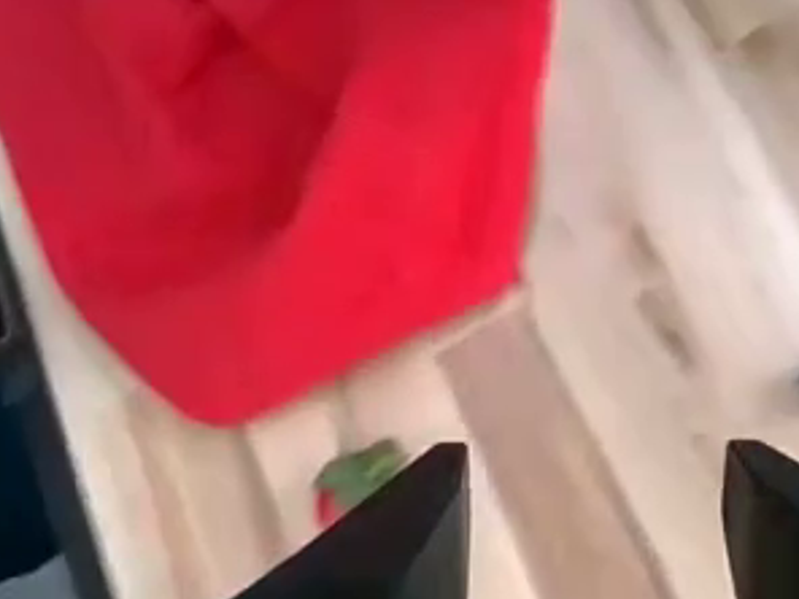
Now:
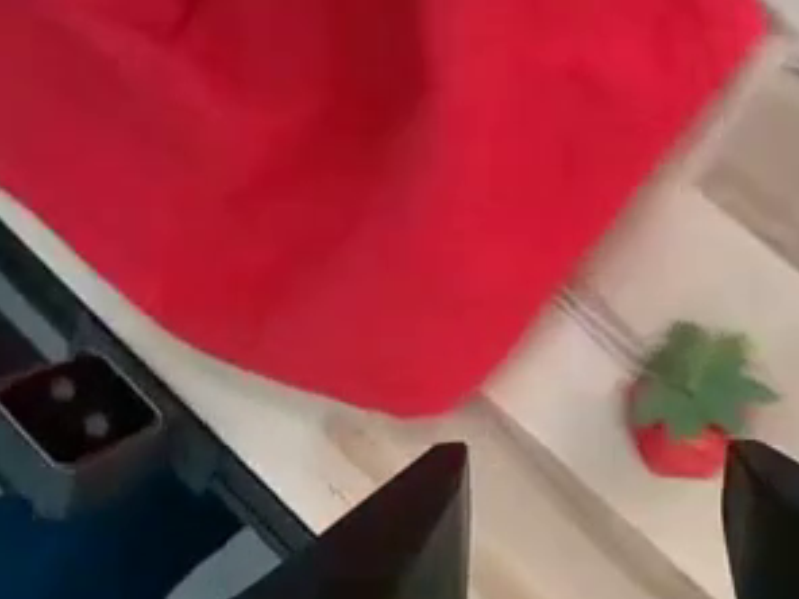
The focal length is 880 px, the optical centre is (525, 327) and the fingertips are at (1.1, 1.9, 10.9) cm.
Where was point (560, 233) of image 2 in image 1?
[338, 345]
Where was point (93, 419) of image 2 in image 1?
out of view
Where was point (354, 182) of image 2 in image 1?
[236, 246]
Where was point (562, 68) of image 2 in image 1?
[381, 249]
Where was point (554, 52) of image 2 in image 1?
[380, 238]
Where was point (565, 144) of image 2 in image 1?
[363, 293]
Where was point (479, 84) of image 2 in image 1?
[324, 230]
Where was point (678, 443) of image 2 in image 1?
[337, 507]
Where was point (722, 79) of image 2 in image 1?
[477, 303]
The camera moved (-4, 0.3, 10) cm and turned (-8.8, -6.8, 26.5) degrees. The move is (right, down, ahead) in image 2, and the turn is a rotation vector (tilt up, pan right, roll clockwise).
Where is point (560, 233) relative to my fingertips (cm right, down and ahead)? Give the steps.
In image 1: (338, 345)
Lens distortion: small
With the camera's turn undone = (338, 345) rotated by (8.8, 6.8, -26.5) degrees = (438, 272)
Shift in x = 438 - 560 = -122 px
Pixels from centre = 438 - 525 = -87 px
Depth = (focal length × move right - pixels from centre × move ahead) / shift = (880 × (-4) - (-87) × 10) / (-122) = (-3520 - (-870)) / (-122) = -2650 / (-122) = 21.7 cm
Right of the camera = (x - centre x) × depth / focal length = (560 - 525) × 21.7 / 880 = 0.9 cm
Down from the camera = (y - centre y) × depth / focal length = (233 - 327) × 21.7 / 880 = -2.3 cm
From the fingertips = (right, down, depth) - fingertips = (0.9, -2.3, 21.7) - (1.1, 1.9, 10.9) = (-0.2, -4.2, 10.8) cm
Between the fingers? no
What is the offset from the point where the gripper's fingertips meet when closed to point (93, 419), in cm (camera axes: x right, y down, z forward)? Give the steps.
In image 1: out of view, so can't triangulate
Estimated depth ≈ 30.2 cm
Right of the camera ≈ -15.0 cm
Down from the camera ≈ 3.2 cm
From the fingertips = (right, down, depth) - fingertips = (-15.0, 3.2, 30.2) - (1.1, 1.9, 10.9) = (-16.1, 1.3, 19.3) cm
Between the fingers? no
